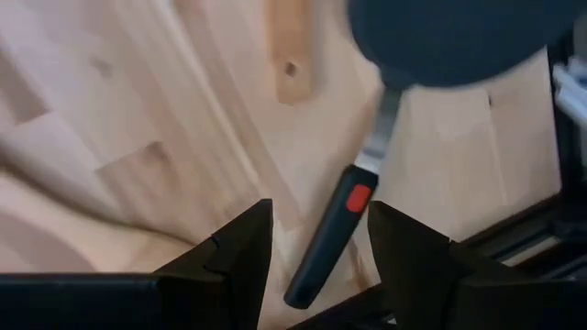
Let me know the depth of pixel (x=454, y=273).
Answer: About 0.06m
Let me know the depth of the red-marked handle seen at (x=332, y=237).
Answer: About 0.20m
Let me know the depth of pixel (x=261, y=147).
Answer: About 0.20m
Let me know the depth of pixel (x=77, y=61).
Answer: About 0.16m
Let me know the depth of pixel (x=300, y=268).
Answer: About 0.22m
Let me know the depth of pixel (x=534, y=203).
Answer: About 0.25m
